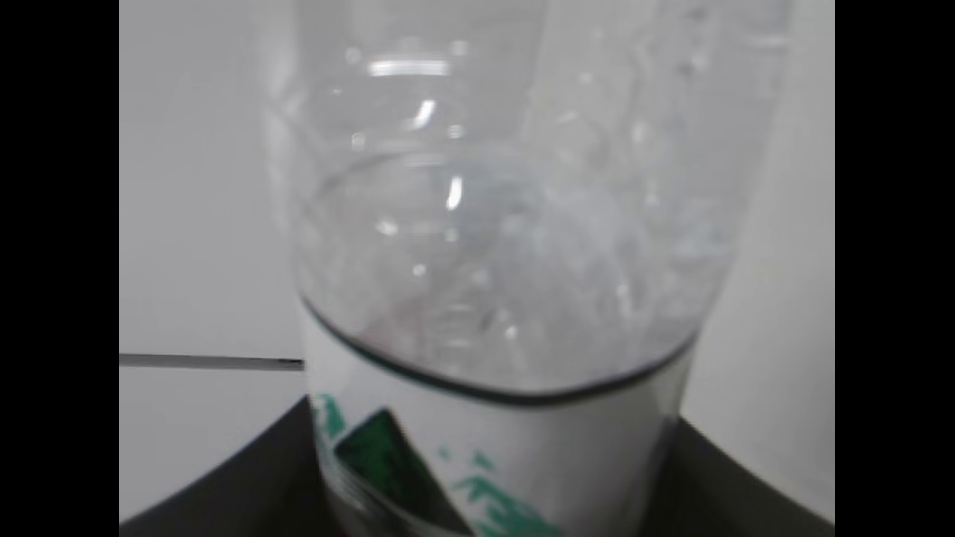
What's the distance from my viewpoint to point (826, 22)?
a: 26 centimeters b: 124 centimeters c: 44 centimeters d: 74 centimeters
a: 26 centimeters
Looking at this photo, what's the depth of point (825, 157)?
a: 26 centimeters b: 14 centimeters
a: 26 centimeters
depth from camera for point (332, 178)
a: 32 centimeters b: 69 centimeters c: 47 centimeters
a: 32 centimeters
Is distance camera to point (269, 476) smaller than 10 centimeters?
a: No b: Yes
b: Yes
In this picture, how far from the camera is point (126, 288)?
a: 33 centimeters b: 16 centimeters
a: 33 centimeters
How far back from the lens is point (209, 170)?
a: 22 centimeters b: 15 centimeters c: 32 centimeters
c: 32 centimeters
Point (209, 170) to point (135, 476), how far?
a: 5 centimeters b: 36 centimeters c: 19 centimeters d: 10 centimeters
c: 19 centimeters
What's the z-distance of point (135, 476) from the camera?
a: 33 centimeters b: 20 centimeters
a: 33 centimeters
